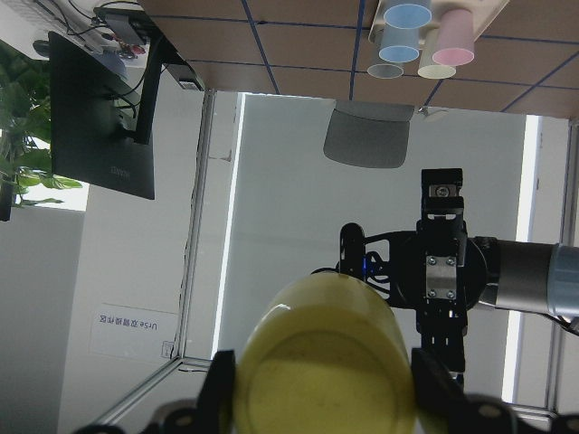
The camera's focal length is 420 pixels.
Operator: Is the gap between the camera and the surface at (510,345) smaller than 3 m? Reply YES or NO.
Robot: YES.
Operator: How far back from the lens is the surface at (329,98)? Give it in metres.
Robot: 1.37 m.
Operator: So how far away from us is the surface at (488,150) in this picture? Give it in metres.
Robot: 2.43 m.
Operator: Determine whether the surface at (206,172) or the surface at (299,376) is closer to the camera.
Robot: The surface at (299,376).
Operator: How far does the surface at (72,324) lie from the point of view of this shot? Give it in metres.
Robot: 2.61 m.
